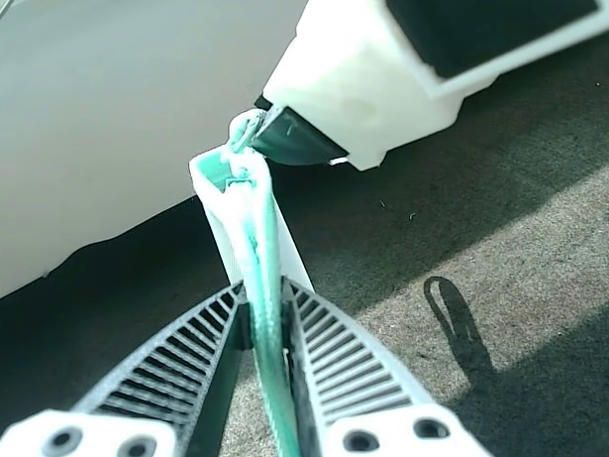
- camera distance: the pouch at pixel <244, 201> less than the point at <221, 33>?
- Yes.
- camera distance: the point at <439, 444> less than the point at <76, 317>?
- Yes.
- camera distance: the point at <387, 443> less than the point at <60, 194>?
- Yes.
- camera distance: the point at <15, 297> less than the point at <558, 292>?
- No.
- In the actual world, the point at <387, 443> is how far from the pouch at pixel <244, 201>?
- Approx. 8.6 cm.
